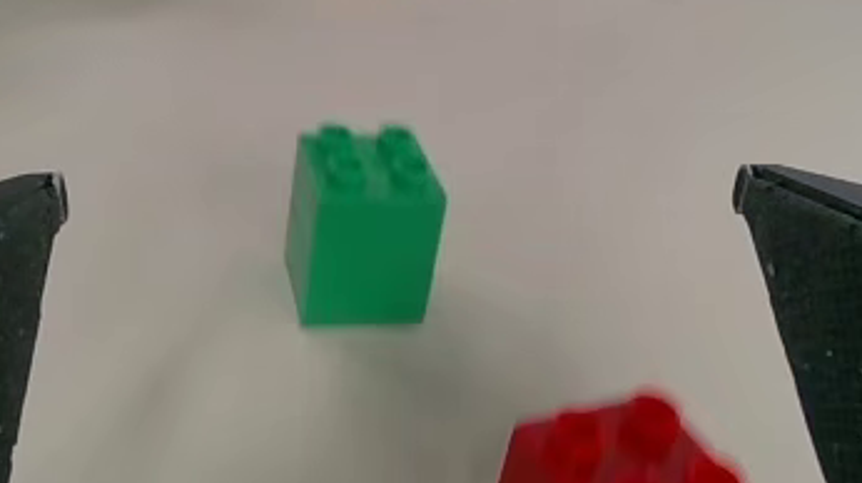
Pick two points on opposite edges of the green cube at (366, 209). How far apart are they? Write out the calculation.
Physical size ≈ 4.9 cm
Edges: (366, 133), (366, 324)
Size in the image = 324 - 133 = 191 px
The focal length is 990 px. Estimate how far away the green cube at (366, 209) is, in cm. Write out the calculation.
Distance = focal length × physical size / size in the image = 990 × 4.9 / 191 = 25.4 cm
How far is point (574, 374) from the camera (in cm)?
24.1
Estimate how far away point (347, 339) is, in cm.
24.2
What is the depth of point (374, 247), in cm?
23.9
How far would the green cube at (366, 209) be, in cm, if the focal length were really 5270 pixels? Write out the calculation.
Distance = focal length × physical size / size in the image = 5270 × 4.9 / 191 = 135.2 cm
